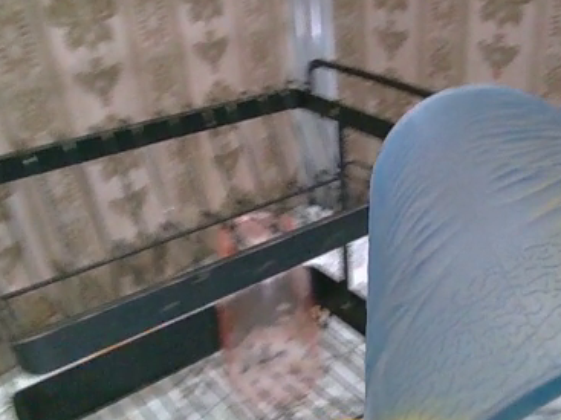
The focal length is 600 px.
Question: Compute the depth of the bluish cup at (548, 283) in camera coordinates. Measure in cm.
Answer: 6.9 cm

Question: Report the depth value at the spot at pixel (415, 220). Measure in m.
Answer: 0.109 m

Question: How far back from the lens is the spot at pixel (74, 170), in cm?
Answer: 62.3 cm

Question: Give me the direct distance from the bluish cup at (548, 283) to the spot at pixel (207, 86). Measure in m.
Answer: 0.671 m

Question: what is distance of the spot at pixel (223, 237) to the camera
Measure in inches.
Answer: 18.1 in

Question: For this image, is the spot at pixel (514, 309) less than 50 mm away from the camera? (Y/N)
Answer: N

